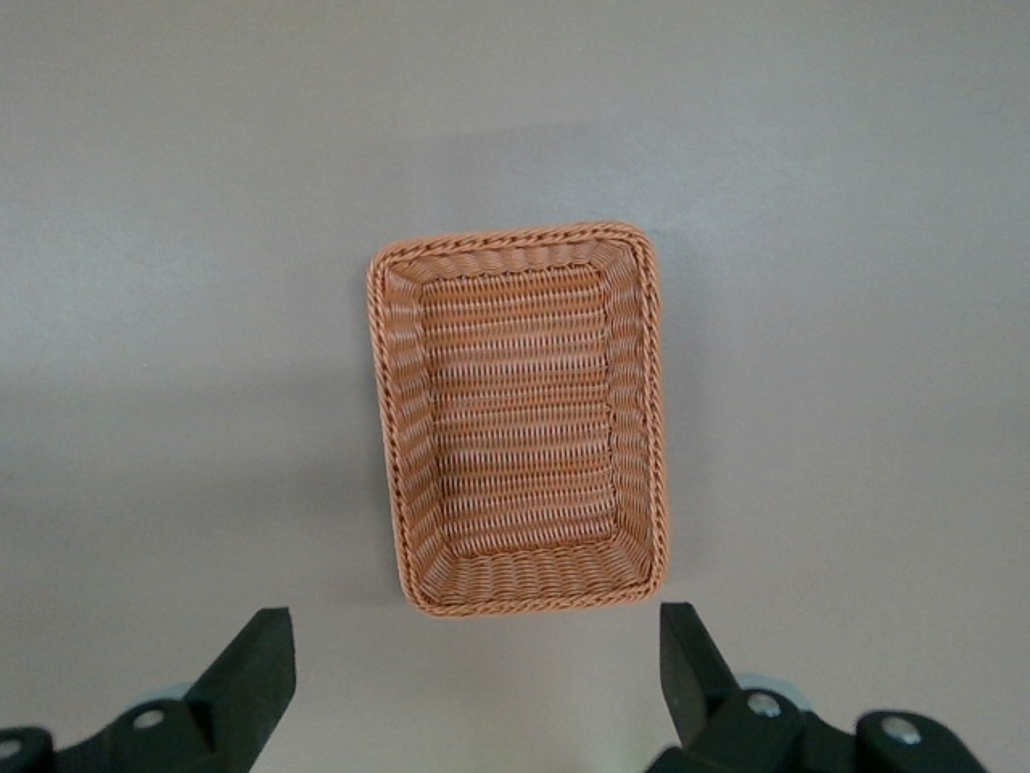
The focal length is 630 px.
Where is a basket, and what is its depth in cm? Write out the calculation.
Position in the image: (517, 337)
Opposite edges: (508, 233), (539, 608)
Apparent size = √((539 - 508)² + (608 - 233)²) = 376 px
Real size ≈ 33.6 cm
Distance = focal length × real size / apparent size = 630 × 33.6 / 376 = 56.3 cm
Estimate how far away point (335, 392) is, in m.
0.602
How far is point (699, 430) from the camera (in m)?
0.602
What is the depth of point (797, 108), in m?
0.553
